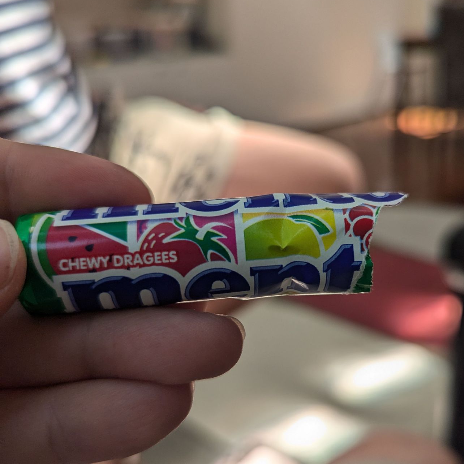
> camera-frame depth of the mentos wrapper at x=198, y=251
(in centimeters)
14.8
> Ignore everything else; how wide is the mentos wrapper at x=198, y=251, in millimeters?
21
